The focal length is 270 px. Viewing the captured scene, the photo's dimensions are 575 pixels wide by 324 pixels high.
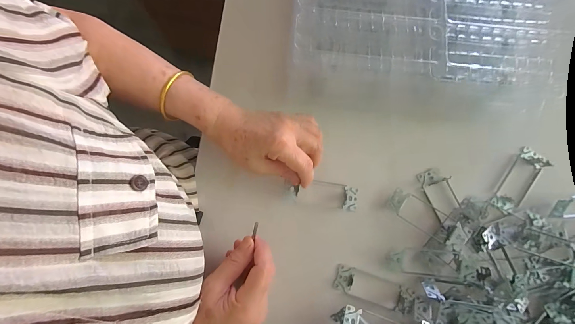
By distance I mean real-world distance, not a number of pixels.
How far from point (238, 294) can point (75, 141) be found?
20.5cm

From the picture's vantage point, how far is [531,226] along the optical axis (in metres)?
0.367

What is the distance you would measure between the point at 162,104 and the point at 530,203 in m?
0.518

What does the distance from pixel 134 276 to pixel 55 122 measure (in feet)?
0.392

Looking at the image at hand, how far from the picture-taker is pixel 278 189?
0.386 metres

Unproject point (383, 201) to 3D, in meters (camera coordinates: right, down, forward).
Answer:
(0.135, 0.056, 0.380)

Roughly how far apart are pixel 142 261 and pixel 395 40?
350 mm

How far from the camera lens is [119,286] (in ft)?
0.593

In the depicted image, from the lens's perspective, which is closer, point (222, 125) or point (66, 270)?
point (66, 270)

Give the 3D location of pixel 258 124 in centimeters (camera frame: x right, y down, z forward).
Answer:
(-3.4, -4.4, 31.7)

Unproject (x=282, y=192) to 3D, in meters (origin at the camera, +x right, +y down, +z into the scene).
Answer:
(-0.007, 0.043, 0.384)

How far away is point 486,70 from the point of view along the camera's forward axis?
32.1 cm

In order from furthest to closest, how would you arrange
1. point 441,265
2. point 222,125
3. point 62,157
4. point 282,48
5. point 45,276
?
point 282,48 → point 441,265 → point 222,125 → point 62,157 → point 45,276

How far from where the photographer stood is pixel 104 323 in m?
0.178

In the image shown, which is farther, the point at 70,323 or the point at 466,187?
the point at 466,187

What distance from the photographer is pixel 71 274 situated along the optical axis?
6.25 inches

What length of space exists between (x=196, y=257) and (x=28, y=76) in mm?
181

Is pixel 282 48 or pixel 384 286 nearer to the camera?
pixel 384 286

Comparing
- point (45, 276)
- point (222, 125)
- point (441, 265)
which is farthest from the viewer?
point (441, 265)

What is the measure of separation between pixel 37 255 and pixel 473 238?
0.458m

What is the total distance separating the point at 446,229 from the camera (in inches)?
14.51

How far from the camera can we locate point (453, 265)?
14.10 inches

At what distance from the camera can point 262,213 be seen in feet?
1.244
